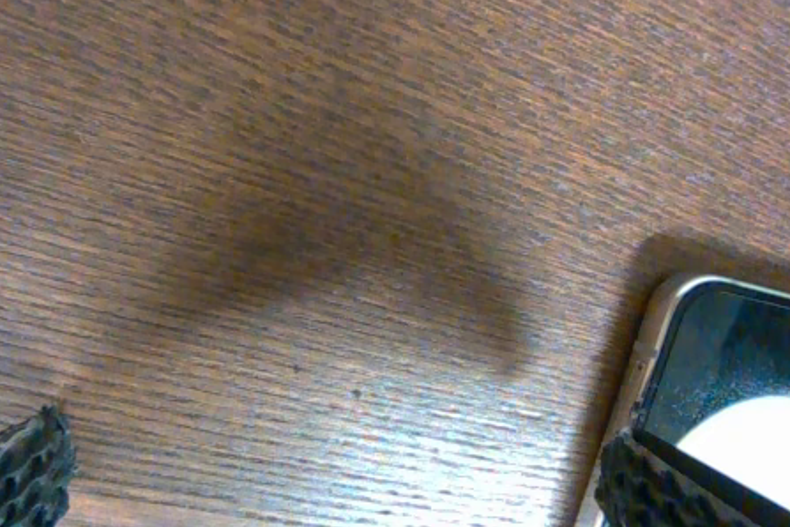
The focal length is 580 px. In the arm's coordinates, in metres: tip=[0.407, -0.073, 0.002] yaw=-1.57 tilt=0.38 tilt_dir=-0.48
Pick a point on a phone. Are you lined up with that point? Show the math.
Phone: pixel (767, 384)
Where the gripper would land: (330, 424)
Error right in the picture ≈ 0.092 m
Error up in the picture ≈ 0.004 m
Picture right, in the arm's axes = (cos(yaw), sin(yaw)) = (cos(-1.57), sin(-1.57)) = (0.001, -1.000)
Picture up, in the arm's axes = (-sin(yaw), cos(yaw)) = (1.000, 0.001)
Move = error right · picture right + error up · picture up = 0.092 · (0.001, -1.000) + 0.004 · (1.000, 0.001) = (0.004, -0.092) m
Target = tip + move = (0.407, -0.073) + (0.004, -0.092) = (0.411, -0.165) m
Distance to move = √(0.004² + (-0.092)²) = 0.092 m
Lined up (within 0.02 m)? 0.092 ≥ 0.02, so no
